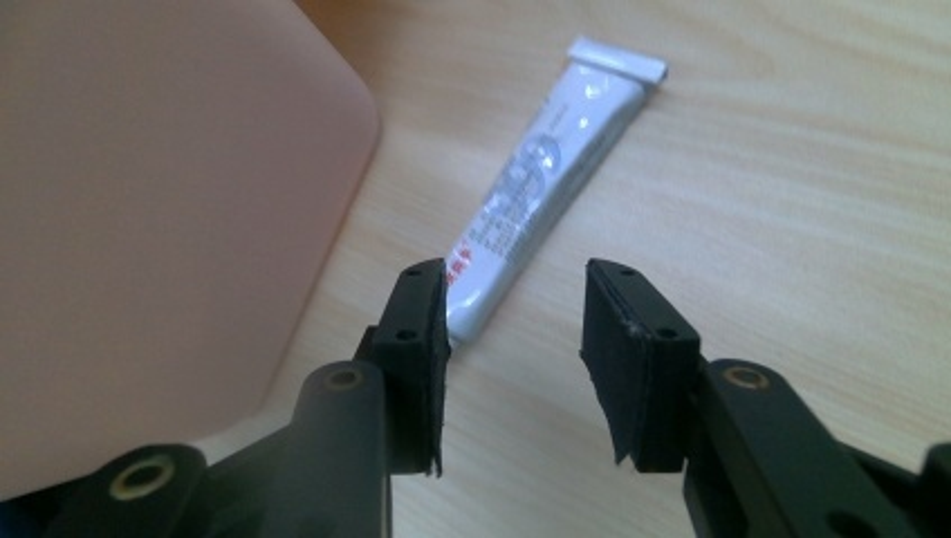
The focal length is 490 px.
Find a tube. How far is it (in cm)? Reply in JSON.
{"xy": [548, 178], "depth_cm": 16.1}
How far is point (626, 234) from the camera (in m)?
0.167
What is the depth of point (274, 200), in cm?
15.6
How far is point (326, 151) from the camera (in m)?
0.168
